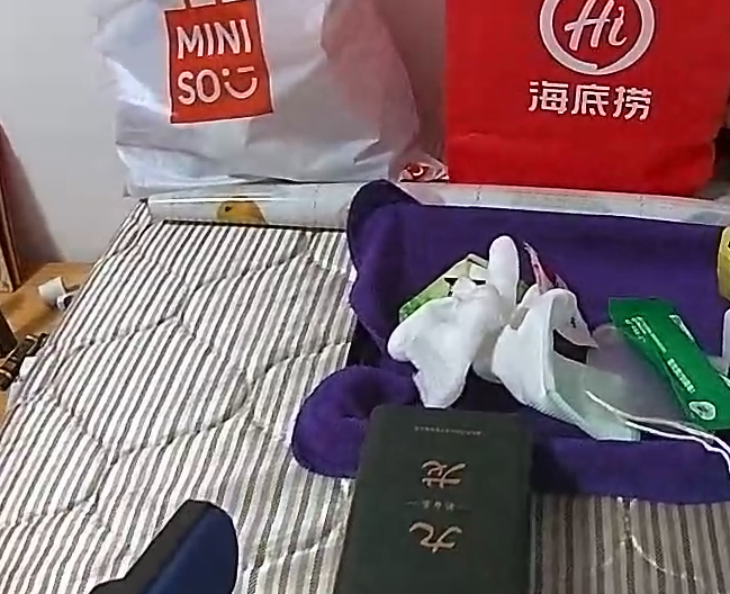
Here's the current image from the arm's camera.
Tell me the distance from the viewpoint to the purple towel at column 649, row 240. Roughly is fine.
About 47 cm.

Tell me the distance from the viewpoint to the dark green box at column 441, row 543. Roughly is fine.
About 27 cm.

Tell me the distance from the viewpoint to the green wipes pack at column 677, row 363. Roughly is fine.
About 39 cm.

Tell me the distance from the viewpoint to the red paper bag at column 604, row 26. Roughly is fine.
About 47 cm.

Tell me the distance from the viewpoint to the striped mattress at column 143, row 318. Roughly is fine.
About 50 cm.

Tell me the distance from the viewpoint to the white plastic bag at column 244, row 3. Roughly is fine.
About 46 cm.

